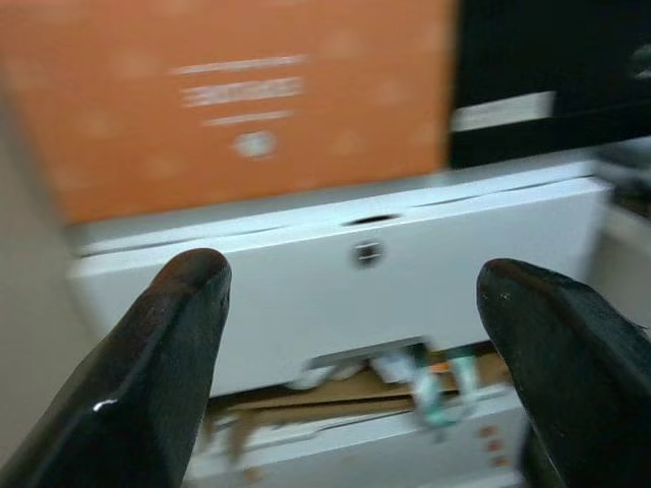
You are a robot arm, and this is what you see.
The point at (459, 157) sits 334 millimeters from the camera.
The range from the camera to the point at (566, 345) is 69 millimeters.
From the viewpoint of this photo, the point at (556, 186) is 362 millimeters away.
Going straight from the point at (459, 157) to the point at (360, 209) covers 91 millimeters.
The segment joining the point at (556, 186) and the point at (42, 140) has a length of 407 millimeters.
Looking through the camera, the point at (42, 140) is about 278 millimeters away.
